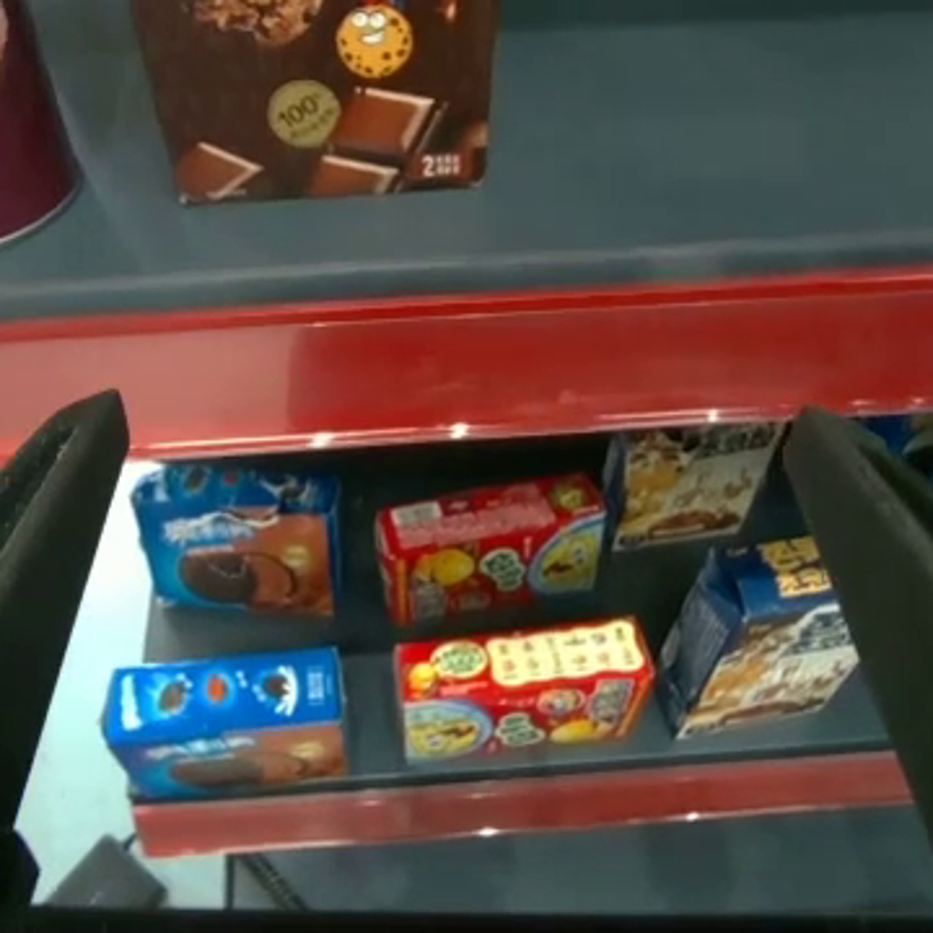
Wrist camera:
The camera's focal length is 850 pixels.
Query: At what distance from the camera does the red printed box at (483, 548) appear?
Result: 567 millimetres
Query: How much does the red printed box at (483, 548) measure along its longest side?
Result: 152 millimetres
